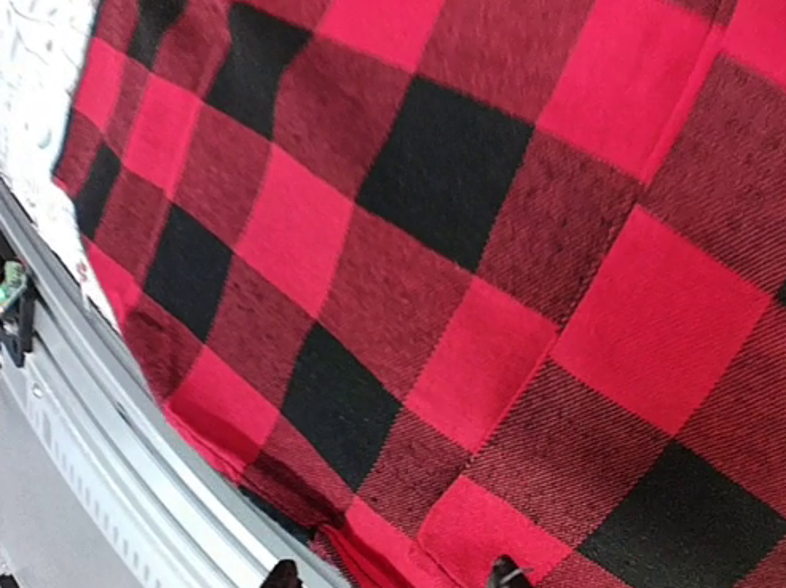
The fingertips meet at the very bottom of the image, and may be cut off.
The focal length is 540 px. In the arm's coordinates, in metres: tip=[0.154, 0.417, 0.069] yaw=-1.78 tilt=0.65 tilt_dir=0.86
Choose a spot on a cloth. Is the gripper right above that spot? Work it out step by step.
Cloth: pixel (487, 230)
Going straight down, the gripper lands at: (494, 482)
Error right in the image: about -0.004 m
Error up in the image: about 0.063 m
Image right, in the arm's axes = (cos(yaw), sin(yaw)) = (cos(-1.78), sin(-1.78)) = (-0.208, -0.978)
Image up, in the arm's axes = (-sin(yaw), cos(yaw)) = (0.978, -0.208)
Move = error right * image right + error up * image up = -0.004 * (-0.208, -0.978) + 0.063 * (0.978, -0.208) = (0.062, -0.009) m
Goal = tip + move = (0.154, 0.417) + (0.062, -0.009) = (0.216, 0.408) m
Distance to move = sqrt(0.062^2 + (-0.009)^2) = 0.063 m
Lined up (within 0.02 m)? 0.063 >= 0.02, so no
